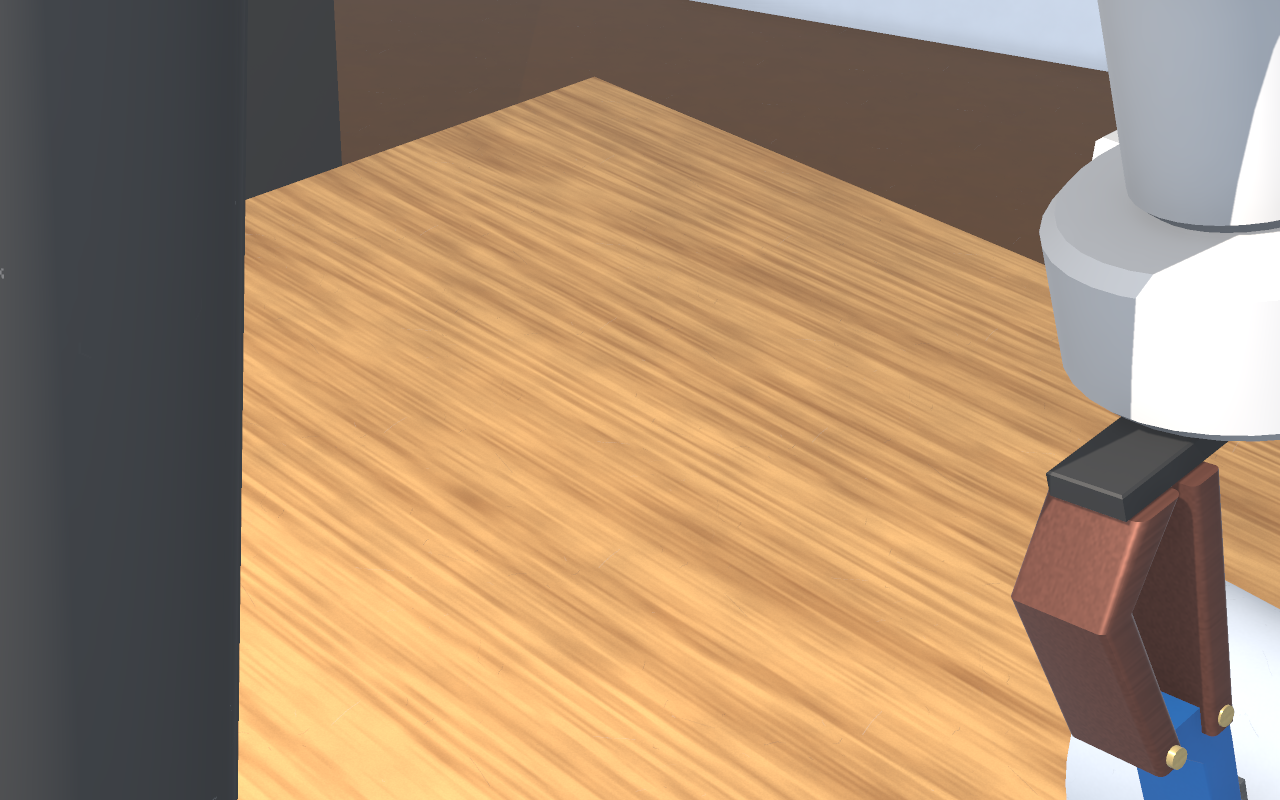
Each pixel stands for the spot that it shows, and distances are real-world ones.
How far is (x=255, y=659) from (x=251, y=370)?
23.5 centimetres

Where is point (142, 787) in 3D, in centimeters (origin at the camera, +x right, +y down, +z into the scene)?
(-7.9, 6.2, 29.5)

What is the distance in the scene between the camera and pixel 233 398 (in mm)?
281

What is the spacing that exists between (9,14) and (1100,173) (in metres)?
0.228

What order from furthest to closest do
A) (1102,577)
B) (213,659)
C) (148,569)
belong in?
(1102,577) > (213,659) > (148,569)

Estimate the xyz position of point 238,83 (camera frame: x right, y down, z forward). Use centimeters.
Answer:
(-5.6, -4.4, 25.8)

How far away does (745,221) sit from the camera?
1145 millimetres

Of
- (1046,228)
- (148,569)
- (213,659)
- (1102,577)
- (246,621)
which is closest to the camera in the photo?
(148,569)

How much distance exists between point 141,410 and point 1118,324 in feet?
0.584

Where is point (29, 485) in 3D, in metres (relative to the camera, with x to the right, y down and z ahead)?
(-0.085, 0.012, 0.257)

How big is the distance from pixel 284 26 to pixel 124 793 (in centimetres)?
129.2

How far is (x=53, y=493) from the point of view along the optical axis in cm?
25.8

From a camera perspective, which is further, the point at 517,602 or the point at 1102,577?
the point at 517,602

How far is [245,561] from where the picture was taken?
32.91 inches

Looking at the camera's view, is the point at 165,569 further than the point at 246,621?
No

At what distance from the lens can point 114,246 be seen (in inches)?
9.62

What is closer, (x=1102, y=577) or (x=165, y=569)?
(x=165, y=569)

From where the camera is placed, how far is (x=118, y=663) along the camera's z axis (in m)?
0.279

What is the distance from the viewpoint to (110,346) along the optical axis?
251 millimetres

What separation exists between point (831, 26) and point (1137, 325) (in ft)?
11.596

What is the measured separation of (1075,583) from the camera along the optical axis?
345 mm

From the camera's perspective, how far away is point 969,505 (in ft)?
2.940

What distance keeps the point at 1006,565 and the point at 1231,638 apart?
432mm
